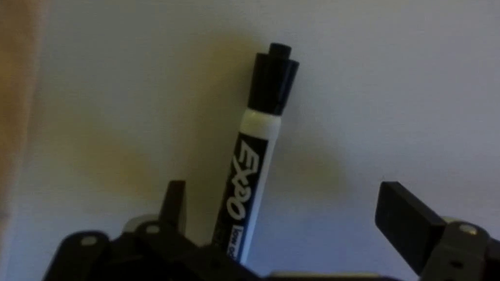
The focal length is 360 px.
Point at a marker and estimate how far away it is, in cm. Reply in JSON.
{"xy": [275, 69], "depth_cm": 14.4}
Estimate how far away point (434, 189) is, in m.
0.170
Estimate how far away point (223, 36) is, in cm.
15.3
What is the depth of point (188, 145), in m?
0.163
